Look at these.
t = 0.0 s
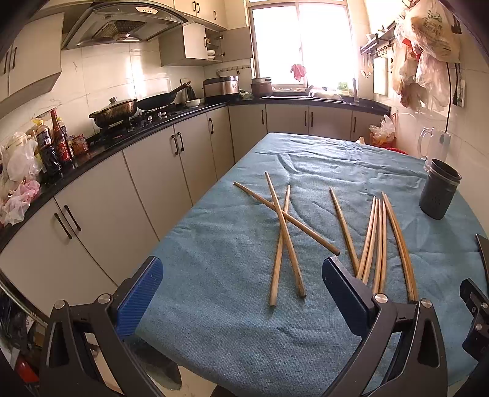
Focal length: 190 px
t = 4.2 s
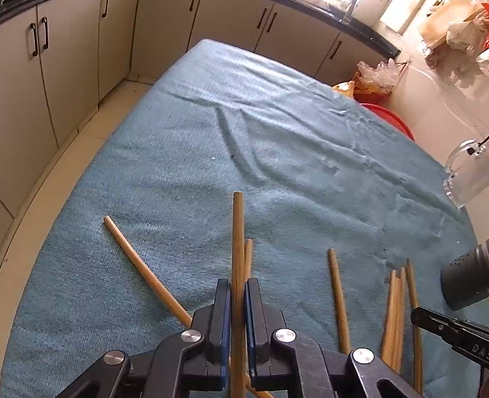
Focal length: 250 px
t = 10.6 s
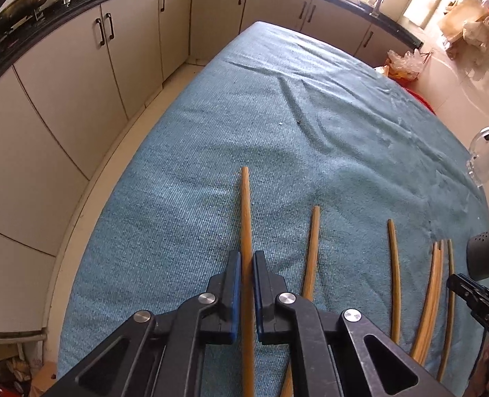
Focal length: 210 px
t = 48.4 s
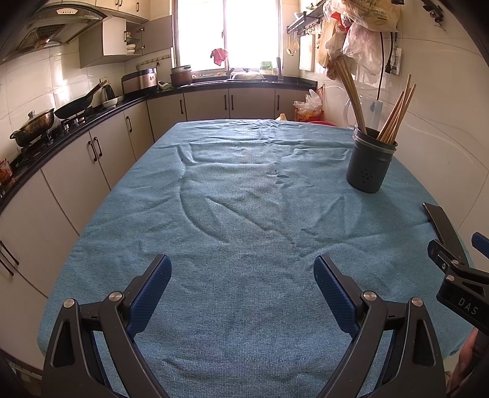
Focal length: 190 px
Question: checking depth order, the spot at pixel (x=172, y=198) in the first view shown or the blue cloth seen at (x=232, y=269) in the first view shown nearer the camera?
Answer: The blue cloth seen at (x=232, y=269) in the first view shown

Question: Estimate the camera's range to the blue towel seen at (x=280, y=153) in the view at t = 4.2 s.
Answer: Approx. 10.6 inches

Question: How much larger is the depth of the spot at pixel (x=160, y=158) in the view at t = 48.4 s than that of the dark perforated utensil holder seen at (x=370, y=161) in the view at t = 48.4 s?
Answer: Approx. 5.1 inches

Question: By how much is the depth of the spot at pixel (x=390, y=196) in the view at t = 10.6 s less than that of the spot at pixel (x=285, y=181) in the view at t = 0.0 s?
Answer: 7.5 inches

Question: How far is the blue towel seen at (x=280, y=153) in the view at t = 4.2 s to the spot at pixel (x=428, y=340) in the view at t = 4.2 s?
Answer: Approx. 11.2 inches

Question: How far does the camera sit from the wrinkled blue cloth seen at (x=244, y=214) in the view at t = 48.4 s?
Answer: Approx. 9.8 inches

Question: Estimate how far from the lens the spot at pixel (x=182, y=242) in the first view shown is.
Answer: Approx. 9.9 inches

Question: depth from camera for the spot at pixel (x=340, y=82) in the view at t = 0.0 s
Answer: Approx. 58.4 inches

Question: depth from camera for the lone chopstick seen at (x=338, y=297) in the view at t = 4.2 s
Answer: Approx. 7.5 inches

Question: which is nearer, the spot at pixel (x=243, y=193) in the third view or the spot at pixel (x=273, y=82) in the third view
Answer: The spot at pixel (x=243, y=193) in the third view

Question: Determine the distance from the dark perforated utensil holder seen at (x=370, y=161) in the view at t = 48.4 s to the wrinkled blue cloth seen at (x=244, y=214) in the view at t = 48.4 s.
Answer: Approx. 8.8 inches

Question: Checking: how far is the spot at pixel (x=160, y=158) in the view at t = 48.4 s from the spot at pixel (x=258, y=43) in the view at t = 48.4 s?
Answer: Approx. 75.8 inches

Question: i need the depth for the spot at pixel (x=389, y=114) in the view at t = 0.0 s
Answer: Approx. 40.6 inches

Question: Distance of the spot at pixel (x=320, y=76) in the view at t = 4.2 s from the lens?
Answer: Approx. 49.9 inches

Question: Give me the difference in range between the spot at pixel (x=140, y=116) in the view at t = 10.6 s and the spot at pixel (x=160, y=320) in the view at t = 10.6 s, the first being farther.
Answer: Approx. 39.6 inches

